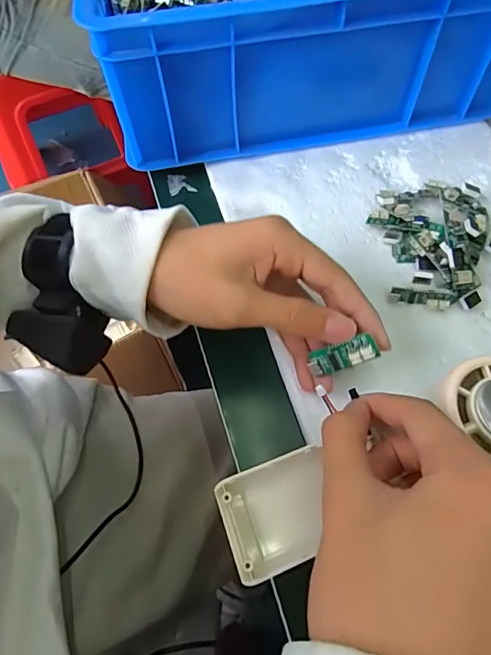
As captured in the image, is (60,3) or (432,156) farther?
(60,3)

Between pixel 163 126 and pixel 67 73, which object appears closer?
pixel 163 126

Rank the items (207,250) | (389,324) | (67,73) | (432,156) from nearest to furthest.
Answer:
(207,250), (389,324), (432,156), (67,73)

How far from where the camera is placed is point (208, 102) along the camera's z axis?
31.4 cm

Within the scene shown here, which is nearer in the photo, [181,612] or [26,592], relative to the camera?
[26,592]

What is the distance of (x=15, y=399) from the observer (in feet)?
1.199

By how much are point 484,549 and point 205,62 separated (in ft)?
0.974

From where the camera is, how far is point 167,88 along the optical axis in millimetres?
294

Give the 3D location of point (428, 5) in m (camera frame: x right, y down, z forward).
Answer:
(0.124, -0.216, 0.267)

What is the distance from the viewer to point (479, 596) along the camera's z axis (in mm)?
145

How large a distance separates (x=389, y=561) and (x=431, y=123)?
34.8cm

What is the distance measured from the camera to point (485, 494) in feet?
0.517

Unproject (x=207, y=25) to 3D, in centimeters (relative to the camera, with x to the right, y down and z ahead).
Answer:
(-2.4, -18.8, 24.9)

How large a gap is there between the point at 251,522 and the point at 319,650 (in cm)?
8.3

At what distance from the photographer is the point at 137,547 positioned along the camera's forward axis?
1.225 feet

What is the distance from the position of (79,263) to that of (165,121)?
14.7 cm

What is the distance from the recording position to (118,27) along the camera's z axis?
24.0 centimetres

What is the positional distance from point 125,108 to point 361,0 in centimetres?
17.6

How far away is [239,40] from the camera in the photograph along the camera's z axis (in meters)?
0.265

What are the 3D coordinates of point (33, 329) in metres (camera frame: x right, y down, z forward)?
(-0.133, -0.002, 0.282)

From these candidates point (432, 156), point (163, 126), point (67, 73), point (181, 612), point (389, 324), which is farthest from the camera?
point (67, 73)

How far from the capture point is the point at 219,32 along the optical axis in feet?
0.838

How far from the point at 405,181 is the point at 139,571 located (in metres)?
0.364
